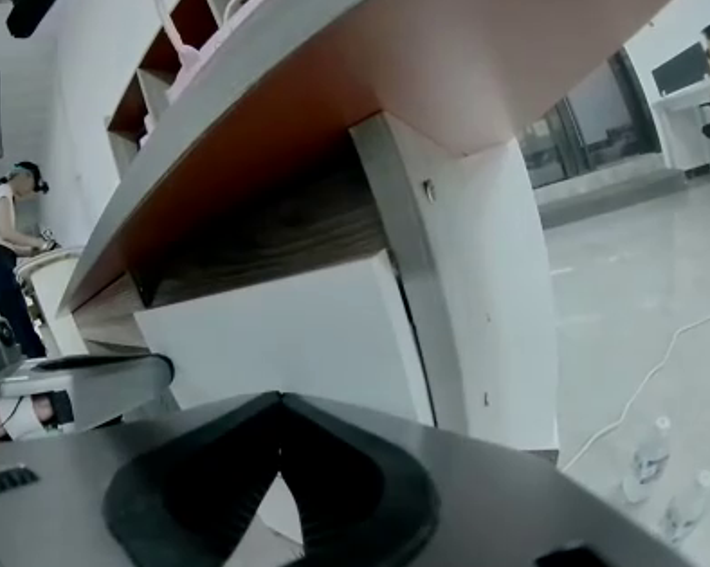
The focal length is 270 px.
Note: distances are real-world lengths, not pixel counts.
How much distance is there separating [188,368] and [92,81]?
1718 millimetres

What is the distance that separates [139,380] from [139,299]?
0.250 feet

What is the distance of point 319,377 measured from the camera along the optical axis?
106mm

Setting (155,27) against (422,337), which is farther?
(155,27)

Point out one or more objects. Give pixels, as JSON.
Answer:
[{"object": "white desk leg panel", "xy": [473, 279]}]

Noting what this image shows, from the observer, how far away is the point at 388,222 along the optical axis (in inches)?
3.09

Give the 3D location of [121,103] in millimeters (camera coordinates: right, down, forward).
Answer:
(-663, -541, 510)

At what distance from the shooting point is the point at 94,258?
0.089 m

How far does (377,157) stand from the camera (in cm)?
7.3

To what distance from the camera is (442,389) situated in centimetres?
9.0

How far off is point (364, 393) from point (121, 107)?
98.5 centimetres

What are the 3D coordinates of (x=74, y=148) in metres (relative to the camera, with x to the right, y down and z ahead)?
(-1.739, -0.866, 1.020)

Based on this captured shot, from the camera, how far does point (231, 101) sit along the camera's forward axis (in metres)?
0.037

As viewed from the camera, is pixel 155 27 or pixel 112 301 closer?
pixel 112 301

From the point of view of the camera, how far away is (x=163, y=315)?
0.441 feet

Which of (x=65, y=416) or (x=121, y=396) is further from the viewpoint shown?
(x=121, y=396)

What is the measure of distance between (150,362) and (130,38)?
130.2 centimetres

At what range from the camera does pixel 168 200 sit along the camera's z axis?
0.211 feet
